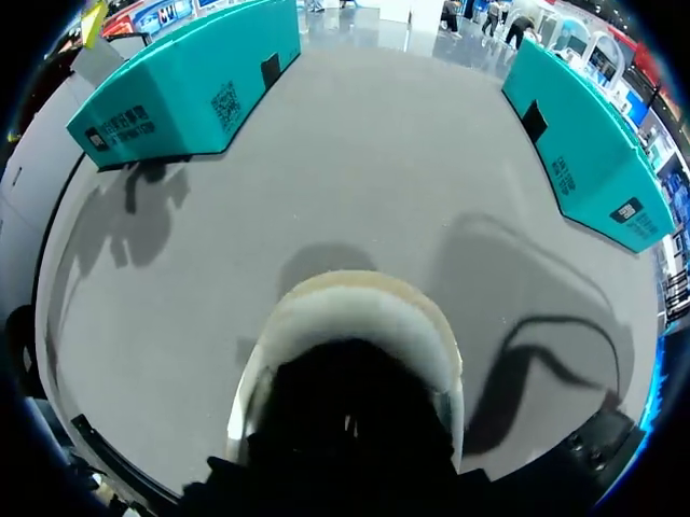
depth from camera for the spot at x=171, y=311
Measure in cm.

From where the picture was taken, the spot at x=171, y=311 is about 14.3 centimetres away.

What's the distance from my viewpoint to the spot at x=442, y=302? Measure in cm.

The range from the camera to the spot at x=442, y=302 is 15.2 centimetres.

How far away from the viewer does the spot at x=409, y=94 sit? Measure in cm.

Relative to the camera, the spot at x=409, y=94 sits at a depth of 25.0 centimetres.

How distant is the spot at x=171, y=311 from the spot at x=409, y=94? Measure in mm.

The straight-line distance between the spot at x=409, y=94 and the spot at x=171, y=311 is 363 millimetres.

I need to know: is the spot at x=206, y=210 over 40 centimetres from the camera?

no

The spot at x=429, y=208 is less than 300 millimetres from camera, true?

yes

